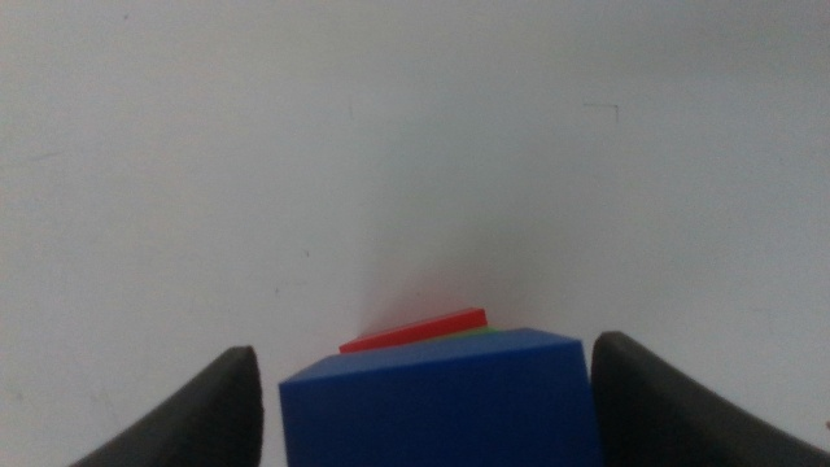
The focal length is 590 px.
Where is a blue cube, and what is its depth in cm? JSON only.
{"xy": [435, 402], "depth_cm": 9.4}
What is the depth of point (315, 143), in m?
0.26
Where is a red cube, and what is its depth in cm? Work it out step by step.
Pixel: (415, 330)
Edge pixels: (338, 347), (485, 316)
Apparent span = sqrt((485 - 338)^2 + (347 - 316)^2) = 150 px
Physical span: about 6.2 cm
Distance from the camera = focal length * physical span / apparent span = 590 * 6.2 / 150 = 24.4 cm
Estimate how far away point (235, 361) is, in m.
0.11
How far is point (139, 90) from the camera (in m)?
0.26
